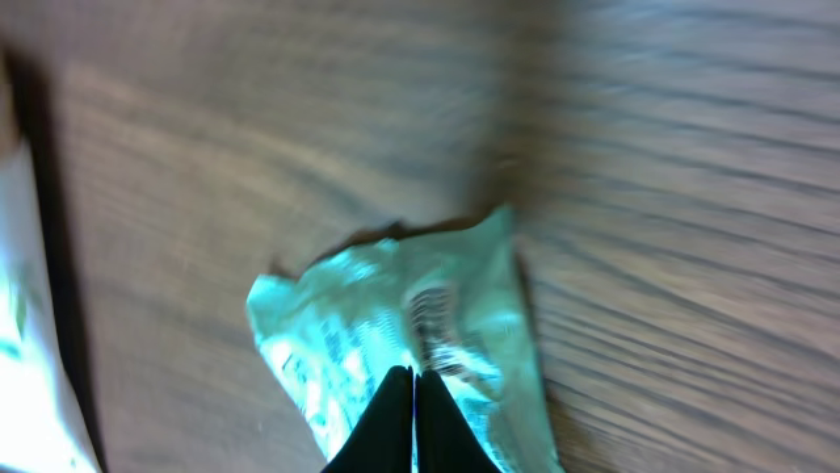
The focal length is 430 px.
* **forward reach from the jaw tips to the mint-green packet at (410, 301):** 2.7 cm.
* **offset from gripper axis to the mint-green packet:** 0.2 cm left, 0.6 cm up.
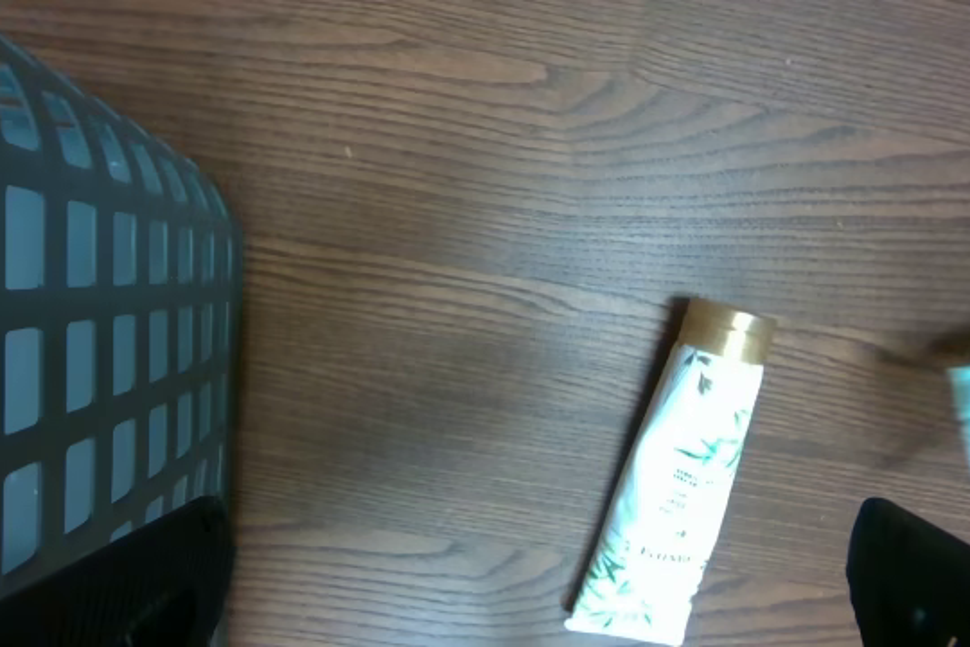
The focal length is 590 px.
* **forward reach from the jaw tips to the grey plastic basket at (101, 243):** 10.0 cm.
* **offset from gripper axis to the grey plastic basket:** 13.3 cm left, 1.6 cm up.
